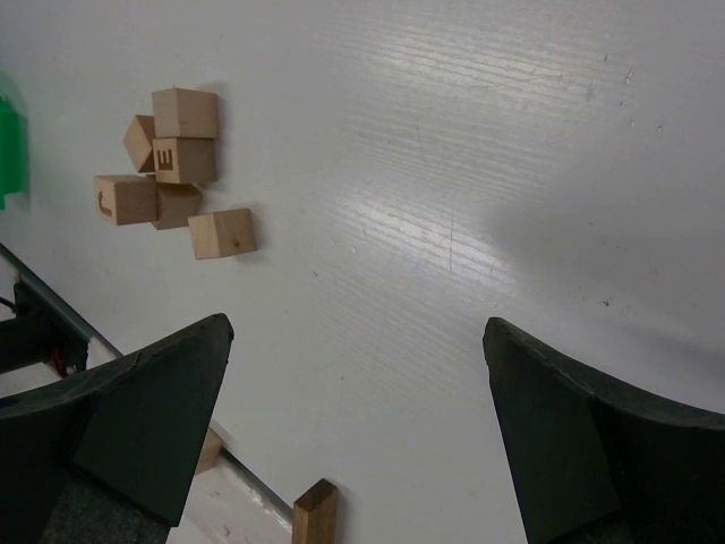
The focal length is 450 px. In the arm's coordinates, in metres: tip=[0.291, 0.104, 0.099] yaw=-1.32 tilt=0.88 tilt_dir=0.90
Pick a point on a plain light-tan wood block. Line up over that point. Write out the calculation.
Plain light-tan wood block: at (185, 112)
Where the gripper would land: (468, 275)
Error right in the image ≈ -0.189 m
Error up in the image ≈ 0.089 m
Image right, in the arm's axes = (cos(yaw), sin(yaw)) = (cos(-1.32), sin(-1.32)) = (0.248, -0.969)
Image up, in the arm's axes = (-sin(yaw), cos(yaw)) = (0.969, 0.248)
Move = error right × image right + error up × image up = -0.189 × (0.248, -0.969) + 0.089 × (0.969, 0.248) = (0.039, 0.205) m
New position = tip + move = (0.291, 0.104) + (0.039, 0.205) = (0.330, 0.309) m
Length of the move = √(0.039² + 0.205²) = 0.209 m
Lined up to begin with (within 0.02 m)? 0.209 ≥ 0.02, so no
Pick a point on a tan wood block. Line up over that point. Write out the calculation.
Tan wood block: at (315, 509)
Where the gripper would land: (468, 275)
Error right in the image ≈ -0.090 m
Error up in the image ≈ -0.165 m
Image right, in the arm's axes = (cos(yaw), sin(yaw)) = (cos(-1.32), sin(-1.32)) = (0.248, -0.969)
Image up, in the arm's axes = (-sin(yaw), cos(yaw)) = (0.969, 0.248)
Move = error right × image right + error up × image up = -0.090 × (0.248, -0.969) + (-0.165) × (0.969, 0.248) = (-0.182, 0.046) m
New position = tip + move = (0.291, 0.104) + (-0.182, 0.046) = (0.109, 0.150) m
Length of the move = √((-0.182)² + 0.046²) = 0.188 m
Lined up to begin with (within 0.02 m)? 0.188 ≥ 0.02, so no
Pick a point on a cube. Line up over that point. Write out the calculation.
Cube: at (139, 136)
Where the gripper would land: (468, 275)
Error right in the image ≈ -0.239 m
Error up in the image ≈ 0.076 m
Image right, in the arm's axes = (cos(yaw), sin(yaw)) = (cos(-1.32), sin(-1.32)) = (0.248, -0.969)
Image up, in the arm's axes = (-sin(yaw), cos(yaw)) = (0.969, 0.248)
Move = error right × image right + error up × image up = -0.239 × (0.248, -0.969) + 0.076 × (0.969, 0.248) = (0.014, 0.250) m
New position = tip + move = (0.291, 0.104) + (0.014, 0.250) = (0.305, 0.354) m
Length of the move = √(0.014² + 0.250²) = 0.250 m
Lined up to begin with (within 0.02 m)? 0.250 ≥ 0.02, so no
